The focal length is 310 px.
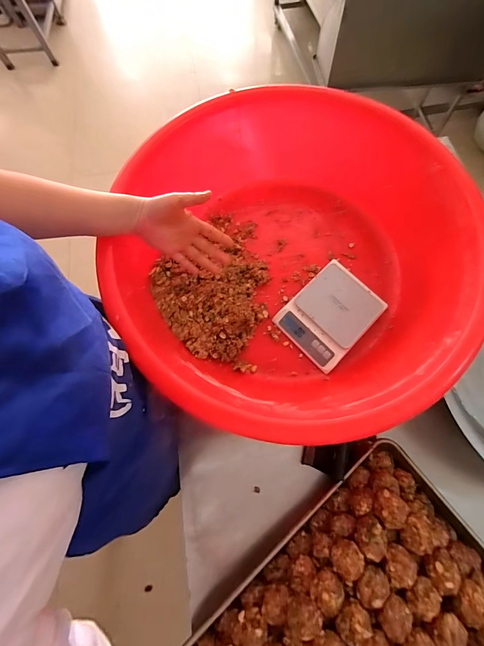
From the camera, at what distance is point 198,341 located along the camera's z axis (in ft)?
1.854

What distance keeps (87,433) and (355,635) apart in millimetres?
459

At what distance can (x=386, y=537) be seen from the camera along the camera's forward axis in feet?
1.644

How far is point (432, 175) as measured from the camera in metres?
0.547

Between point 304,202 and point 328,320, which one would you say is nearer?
point 328,320

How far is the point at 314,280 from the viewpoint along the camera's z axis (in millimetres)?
634

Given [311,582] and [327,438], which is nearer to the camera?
[327,438]

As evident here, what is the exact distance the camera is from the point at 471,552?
528 millimetres

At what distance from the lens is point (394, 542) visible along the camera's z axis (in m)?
0.504

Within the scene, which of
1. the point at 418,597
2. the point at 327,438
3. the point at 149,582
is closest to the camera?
the point at 327,438

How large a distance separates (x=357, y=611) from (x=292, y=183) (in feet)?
2.487

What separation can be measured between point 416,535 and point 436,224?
1.694 ft

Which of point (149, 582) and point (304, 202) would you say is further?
point (149, 582)

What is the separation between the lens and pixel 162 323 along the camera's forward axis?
55.4 centimetres

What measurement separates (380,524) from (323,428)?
20.9 cm

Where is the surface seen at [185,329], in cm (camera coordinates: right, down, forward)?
(-9.6, -0.1, 56.1)

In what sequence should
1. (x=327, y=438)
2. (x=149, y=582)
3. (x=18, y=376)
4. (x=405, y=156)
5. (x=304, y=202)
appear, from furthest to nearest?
1. (x=149, y=582)
2. (x=304, y=202)
3. (x=405, y=156)
4. (x=327, y=438)
5. (x=18, y=376)

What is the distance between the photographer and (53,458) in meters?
0.220

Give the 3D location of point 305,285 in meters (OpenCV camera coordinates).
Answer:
(0.136, -0.090, 0.644)

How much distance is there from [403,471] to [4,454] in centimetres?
56.9

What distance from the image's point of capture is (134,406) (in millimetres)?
435

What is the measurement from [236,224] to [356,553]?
616 mm

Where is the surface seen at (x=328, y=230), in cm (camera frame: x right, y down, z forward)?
(20.3, -22.7, 68.9)
